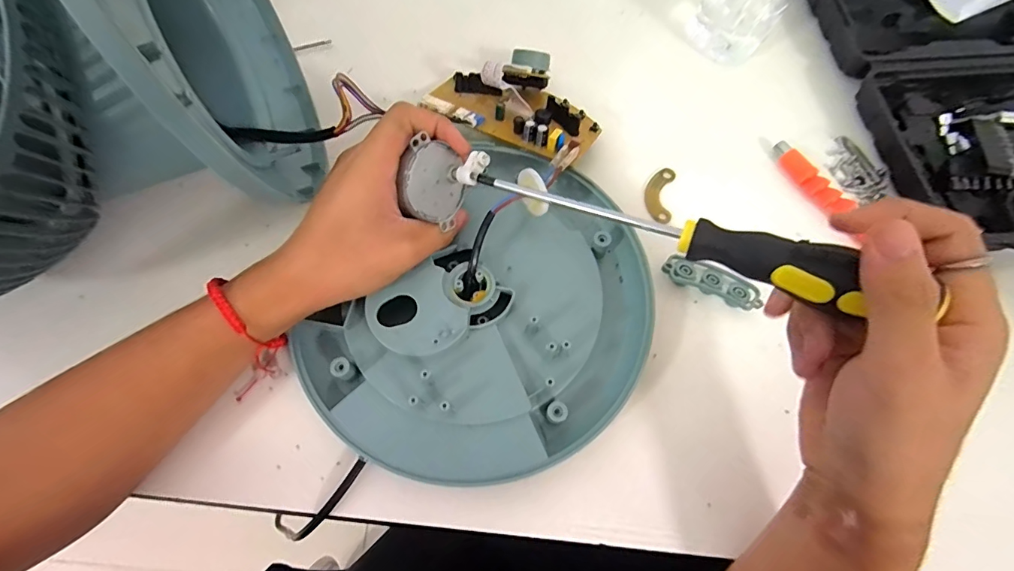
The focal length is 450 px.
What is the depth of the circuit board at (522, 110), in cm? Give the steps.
Edges: (455, 72), (597, 138)
Real span ≈ 12.7 cm
Span in the image = √((597 - 455)² + (138 - 72)²) = 157 px
Depth = focal length · real span / span in the image = 450 · 12.7 / 157 = 36.4 cm
